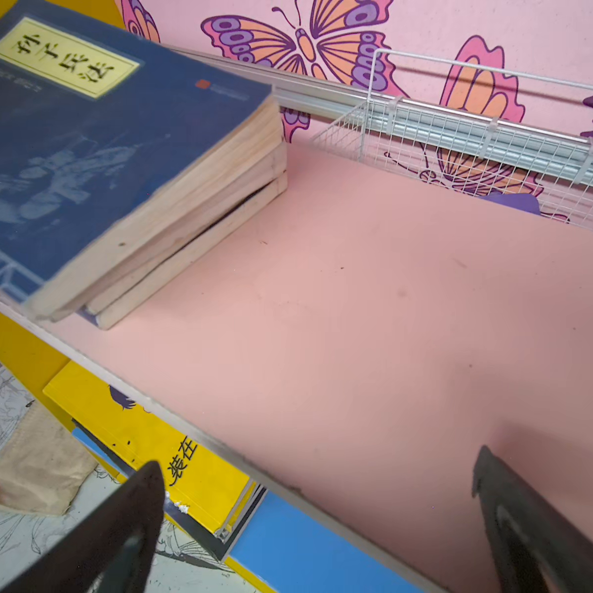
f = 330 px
(1) To stop the top navy book near (17, 147) from being pushed sideways into the yellow-labelled top book near (208, 485), which side of the top navy book near (17, 147) should a stopper go on, right or left, as the camera sees it?
Solution: Right
(2) For a time-of-flight sensor at the lens, would the top navy book near (17, 147) or the yellow-labelled top book near (208, 485) return its echo earlier? Answer the top navy book near (17, 147) or the yellow-labelled top book near (208, 485).
Solution: The top navy book
(3) Which of the top navy book near (17, 147) or the yellow-labelled top book near (208, 485) has the larger y coordinate if y increases downward in the image?
Solution: The yellow-labelled top book
(4) Would the top navy book near (17, 147) have to move rightward in the image to sit directly above or below the yellow-labelled top book near (208, 485)?
Solution: Yes
(5) Adding atmospheric haze in post, where far objects fade toward gray, which of the top navy book near (17, 147) or the yellow-labelled top book near (208, 485) would keep more of its original color?
Solution: The top navy book
